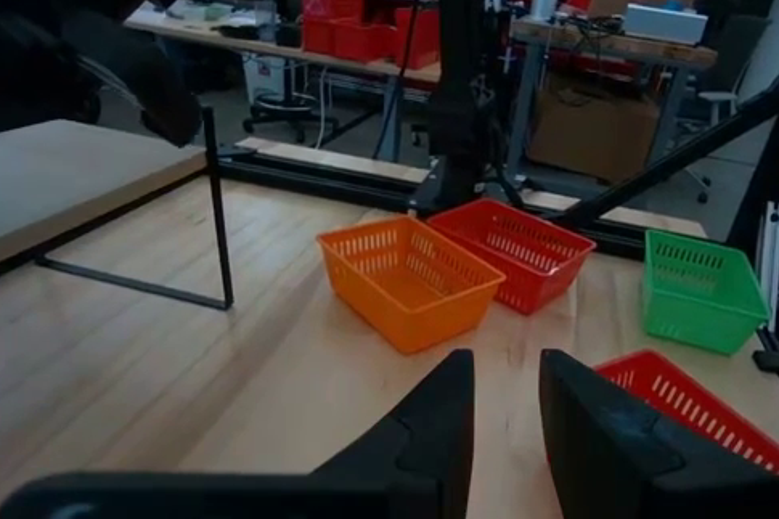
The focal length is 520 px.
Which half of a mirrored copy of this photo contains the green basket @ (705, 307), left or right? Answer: left
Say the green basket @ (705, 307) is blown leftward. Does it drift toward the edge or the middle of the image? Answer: the middle
